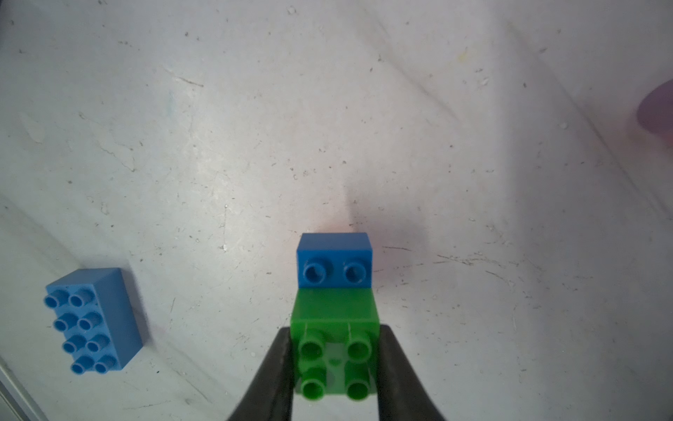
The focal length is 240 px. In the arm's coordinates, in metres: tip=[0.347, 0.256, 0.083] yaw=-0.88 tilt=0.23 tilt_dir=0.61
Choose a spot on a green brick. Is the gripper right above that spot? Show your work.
Green brick: at (335, 328)
Where the gripper would land: (334, 340)
Error right in the image ≈ -0.001 m
Error up in the image ≈ 0.013 m
Image right, in the arm's axes = (cos(yaw), sin(yaw)) = (cos(-0.88), sin(-0.88)) = (0.637, -0.771)
Image up, in the arm's axes = (-sin(yaw), cos(yaw)) = (0.771, 0.637)
Move = error right × image right + error up × image up = -0.001 × (0.637, -0.771) + 0.013 × (0.771, 0.637) = (0.009, 0.009) m
Target = tip + move = (0.347, 0.256) + (0.009, 0.009) = (0.356, 0.265) m
Distance to move = √(0.009² + 0.009²) = 0.013 m
Lined up (within 0.02 m)? 0.013 < 0.02, so yes
